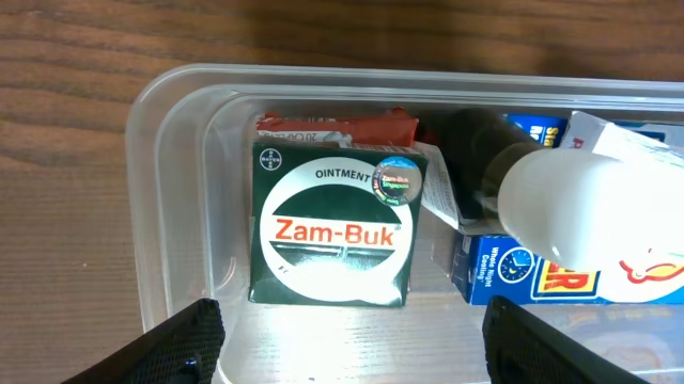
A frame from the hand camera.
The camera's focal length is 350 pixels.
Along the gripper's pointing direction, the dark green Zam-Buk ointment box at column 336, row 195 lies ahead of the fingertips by 4 centimetres.
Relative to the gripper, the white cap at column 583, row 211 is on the right.
